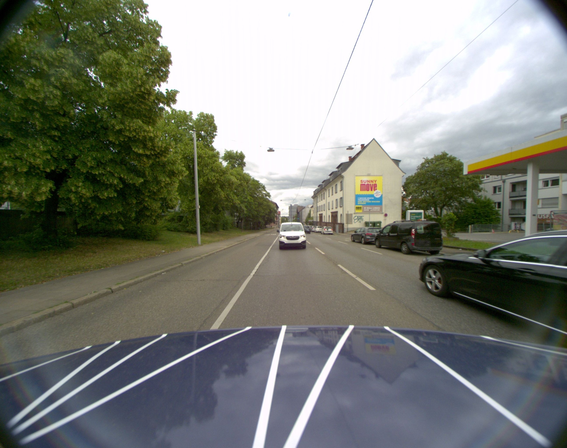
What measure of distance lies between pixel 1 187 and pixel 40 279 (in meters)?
2.50

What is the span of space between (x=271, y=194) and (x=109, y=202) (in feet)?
113

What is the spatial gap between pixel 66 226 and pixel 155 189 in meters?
7.78

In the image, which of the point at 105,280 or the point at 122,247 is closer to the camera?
the point at 105,280

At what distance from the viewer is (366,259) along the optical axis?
8.62m

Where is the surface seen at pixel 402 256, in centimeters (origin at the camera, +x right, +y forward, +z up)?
(596, 1005, -151)

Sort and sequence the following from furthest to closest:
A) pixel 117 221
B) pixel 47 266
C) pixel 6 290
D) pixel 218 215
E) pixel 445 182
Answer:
pixel 445 182 > pixel 218 215 > pixel 117 221 > pixel 47 266 > pixel 6 290

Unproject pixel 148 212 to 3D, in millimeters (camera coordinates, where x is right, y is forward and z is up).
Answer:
(-6995, 10224, 727)

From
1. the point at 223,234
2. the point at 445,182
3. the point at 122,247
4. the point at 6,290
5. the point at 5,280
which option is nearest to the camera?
the point at 6,290

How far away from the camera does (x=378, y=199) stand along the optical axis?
3541 centimetres

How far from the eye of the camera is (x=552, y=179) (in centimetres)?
2681

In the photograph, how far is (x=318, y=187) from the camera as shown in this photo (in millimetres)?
68017

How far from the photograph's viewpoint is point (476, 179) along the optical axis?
30.0 meters

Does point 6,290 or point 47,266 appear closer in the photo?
point 6,290

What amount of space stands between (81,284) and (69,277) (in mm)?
855

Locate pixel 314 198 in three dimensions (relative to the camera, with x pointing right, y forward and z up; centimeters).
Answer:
(1126, 7404, 1011)

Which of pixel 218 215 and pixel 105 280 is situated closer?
pixel 105 280

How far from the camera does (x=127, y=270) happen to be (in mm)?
7177

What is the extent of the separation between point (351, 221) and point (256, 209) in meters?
18.3

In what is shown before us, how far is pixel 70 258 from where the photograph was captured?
7754 mm

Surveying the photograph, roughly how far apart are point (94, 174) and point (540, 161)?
71.0 ft

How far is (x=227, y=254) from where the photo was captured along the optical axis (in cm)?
1213

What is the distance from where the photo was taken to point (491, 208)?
30557 millimetres
